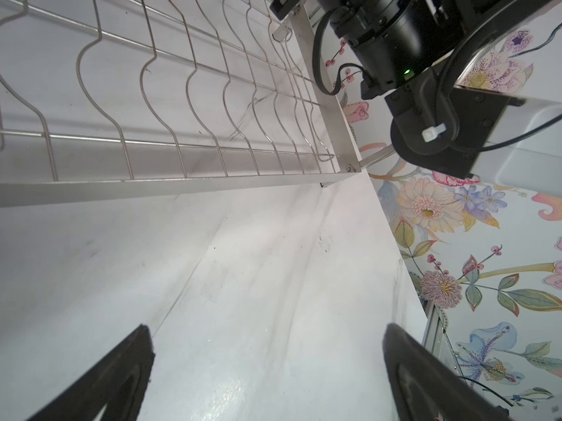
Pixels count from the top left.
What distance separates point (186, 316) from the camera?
Around 19.1 centimeters.
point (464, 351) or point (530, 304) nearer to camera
Point (530, 304).
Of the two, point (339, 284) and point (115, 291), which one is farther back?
Point (339, 284).
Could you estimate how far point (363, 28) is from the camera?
Around 17.7 centimeters.
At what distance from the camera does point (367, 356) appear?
Around 35.5 centimeters.
